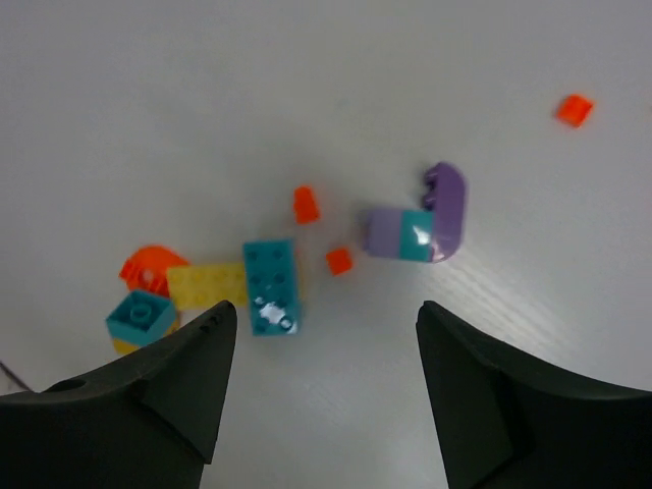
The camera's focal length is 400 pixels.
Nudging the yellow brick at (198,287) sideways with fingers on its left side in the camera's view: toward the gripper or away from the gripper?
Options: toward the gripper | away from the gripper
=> toward the gripper
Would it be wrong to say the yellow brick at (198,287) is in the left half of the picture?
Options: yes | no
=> no
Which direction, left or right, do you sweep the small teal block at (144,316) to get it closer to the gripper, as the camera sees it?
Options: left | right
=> right
